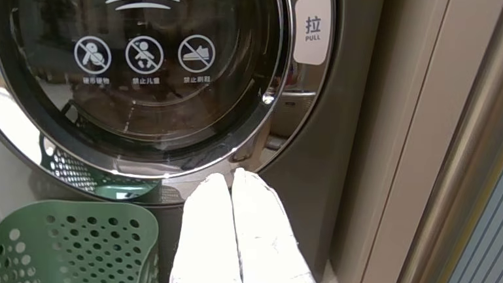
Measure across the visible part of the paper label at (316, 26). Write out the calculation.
True size ≈ 5.0 cm
Edges: (296, 26), (332, 27)
Size in pixels = √((332 − 296)² + (27 − 26)²) = 36 px
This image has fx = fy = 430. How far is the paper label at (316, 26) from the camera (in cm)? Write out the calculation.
Depth = focal length × true size / size in pixels = 430 × 5.0 / 36 = 59.7 cm
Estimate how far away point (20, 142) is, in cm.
68.5
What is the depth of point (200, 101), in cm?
65.3
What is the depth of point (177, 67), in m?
0.618
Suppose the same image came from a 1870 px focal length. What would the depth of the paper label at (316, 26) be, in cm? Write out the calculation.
Depth = focal length × true size / size in pixels = 1870 × 5.0 / 36 = 259.7 cm
